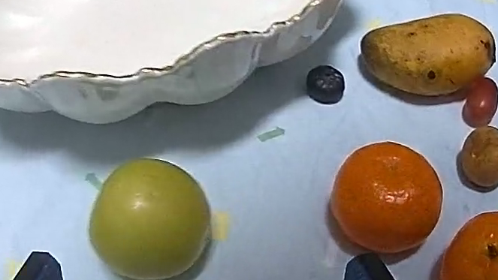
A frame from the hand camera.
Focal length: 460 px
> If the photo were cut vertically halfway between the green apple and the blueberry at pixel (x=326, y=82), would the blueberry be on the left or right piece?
Right
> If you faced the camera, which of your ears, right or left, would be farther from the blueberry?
Right
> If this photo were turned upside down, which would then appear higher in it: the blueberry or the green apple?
The green apple
